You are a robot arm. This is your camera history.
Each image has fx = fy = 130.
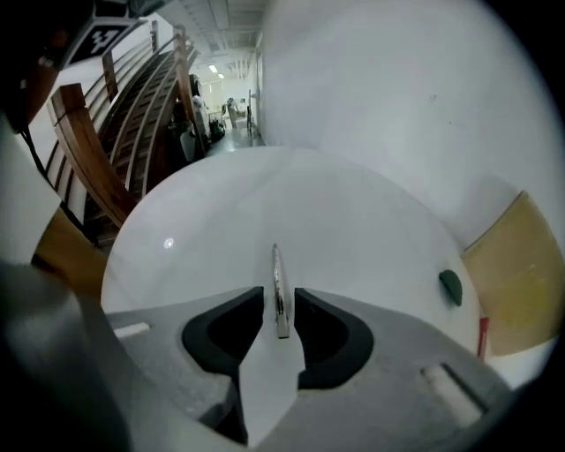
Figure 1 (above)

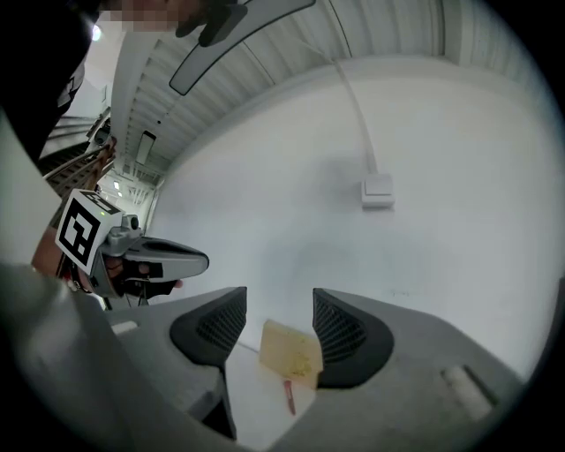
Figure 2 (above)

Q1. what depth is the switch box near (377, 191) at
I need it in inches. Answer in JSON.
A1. {"result_in": 11.8}

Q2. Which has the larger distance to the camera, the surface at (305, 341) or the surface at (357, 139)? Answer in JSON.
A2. {"result": "surface at (357, 139)"}

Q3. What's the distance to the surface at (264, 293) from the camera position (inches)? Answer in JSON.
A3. {"result_in": 17.6}

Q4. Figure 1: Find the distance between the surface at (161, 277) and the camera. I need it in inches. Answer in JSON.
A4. {"result_in": 4.7}

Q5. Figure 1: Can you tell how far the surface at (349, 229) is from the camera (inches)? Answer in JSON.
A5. {"result_in": 6.6}

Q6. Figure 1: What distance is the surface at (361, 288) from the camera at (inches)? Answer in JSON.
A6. {"result_in": 4.6}

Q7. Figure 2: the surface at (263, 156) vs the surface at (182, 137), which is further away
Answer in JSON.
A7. {"result": "surface at (182, 137)"}

